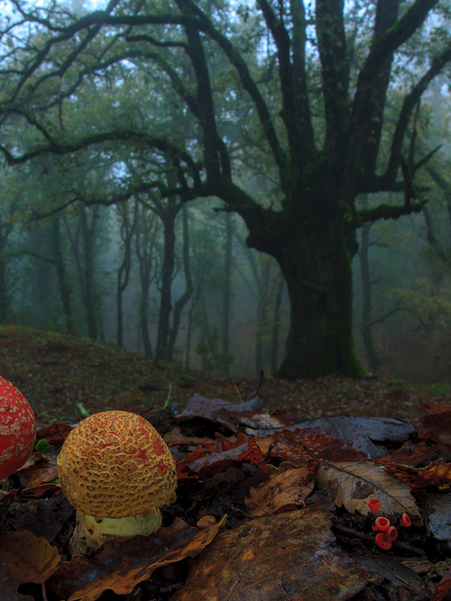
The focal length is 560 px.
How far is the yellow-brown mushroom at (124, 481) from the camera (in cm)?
24.2
